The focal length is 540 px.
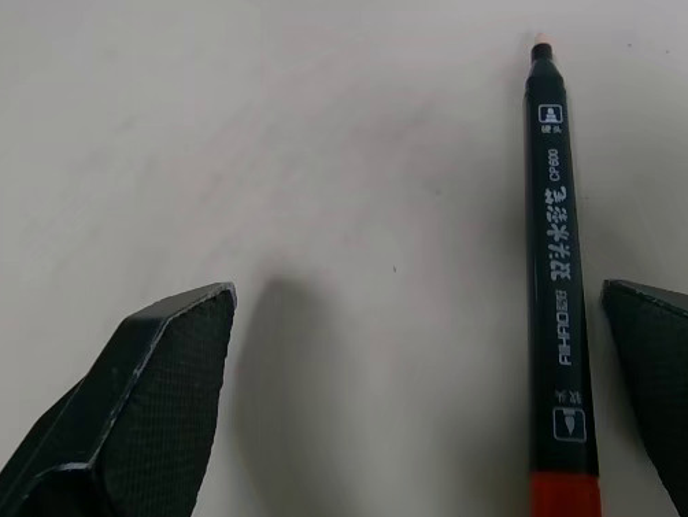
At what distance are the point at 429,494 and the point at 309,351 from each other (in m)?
0.035

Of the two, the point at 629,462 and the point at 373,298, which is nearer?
the point at 629,462

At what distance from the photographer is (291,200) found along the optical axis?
129 mm

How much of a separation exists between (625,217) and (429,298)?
4.5cm

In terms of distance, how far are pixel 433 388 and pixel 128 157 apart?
0.336 feet

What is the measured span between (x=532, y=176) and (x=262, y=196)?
6.2 cm

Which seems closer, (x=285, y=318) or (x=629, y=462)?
(x=629, y=462)

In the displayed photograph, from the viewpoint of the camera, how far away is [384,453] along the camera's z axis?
0.317 feet

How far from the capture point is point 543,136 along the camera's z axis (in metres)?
0.113

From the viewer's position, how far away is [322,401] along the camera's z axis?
103 millimetres

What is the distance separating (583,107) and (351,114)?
0.186 ft

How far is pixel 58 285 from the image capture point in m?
0.130

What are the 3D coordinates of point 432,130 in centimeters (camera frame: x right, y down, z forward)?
(2.2, -3.1, 13.1)

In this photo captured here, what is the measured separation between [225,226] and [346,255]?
0.031m

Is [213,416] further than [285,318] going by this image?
No

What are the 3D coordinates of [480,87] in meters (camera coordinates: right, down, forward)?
(0.035, -0.043, 0.135)

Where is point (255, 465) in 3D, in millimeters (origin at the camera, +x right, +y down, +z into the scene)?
(-16, 38, 100)

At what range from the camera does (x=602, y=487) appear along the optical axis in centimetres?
8.8

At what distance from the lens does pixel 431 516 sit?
0.090 metres

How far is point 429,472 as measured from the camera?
9.4cm

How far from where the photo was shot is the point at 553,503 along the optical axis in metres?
0.082
